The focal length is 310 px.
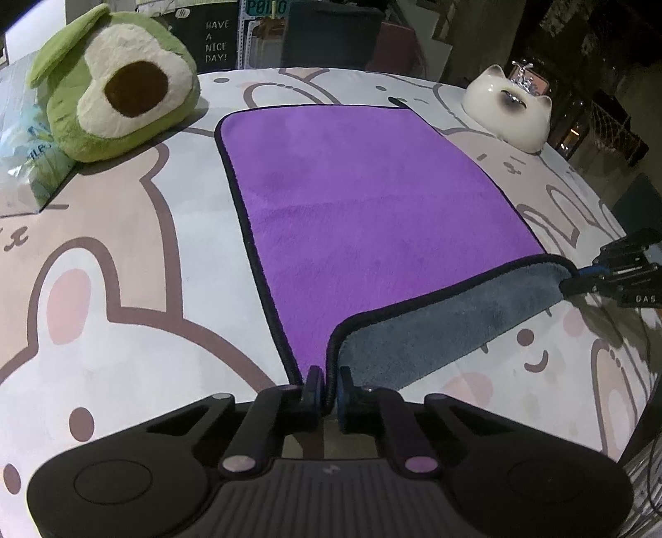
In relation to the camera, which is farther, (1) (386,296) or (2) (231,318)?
(1) (386,296)

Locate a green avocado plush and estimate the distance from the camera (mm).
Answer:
(112, 83), 176 mm

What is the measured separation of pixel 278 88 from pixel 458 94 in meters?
0.409

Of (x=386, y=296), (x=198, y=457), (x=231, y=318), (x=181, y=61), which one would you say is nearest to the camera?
(x=198, y=457)

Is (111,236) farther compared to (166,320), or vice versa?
(111,236)

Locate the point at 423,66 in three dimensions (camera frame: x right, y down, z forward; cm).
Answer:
(72.0, -180.8, 177.9)

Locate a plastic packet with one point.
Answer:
(25, 166)

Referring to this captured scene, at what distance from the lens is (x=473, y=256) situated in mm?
241

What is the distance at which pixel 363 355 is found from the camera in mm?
171

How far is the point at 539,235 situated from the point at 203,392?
366 mm

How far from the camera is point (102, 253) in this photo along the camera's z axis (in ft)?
0.602

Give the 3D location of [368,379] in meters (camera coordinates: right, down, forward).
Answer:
(0.021, 0.043, 0.168)

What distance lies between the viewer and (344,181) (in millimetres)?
257

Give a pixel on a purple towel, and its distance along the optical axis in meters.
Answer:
(364, 207), 0.243 meters

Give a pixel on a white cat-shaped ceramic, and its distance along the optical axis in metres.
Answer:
(509, 112), 0.383 metres

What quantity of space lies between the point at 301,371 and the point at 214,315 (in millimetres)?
63

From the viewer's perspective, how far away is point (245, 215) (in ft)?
0.711

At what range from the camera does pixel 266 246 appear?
8.03 inches

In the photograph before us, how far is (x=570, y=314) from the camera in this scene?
242mm

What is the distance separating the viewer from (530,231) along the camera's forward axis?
11.22 inches

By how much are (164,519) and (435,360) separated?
174mm
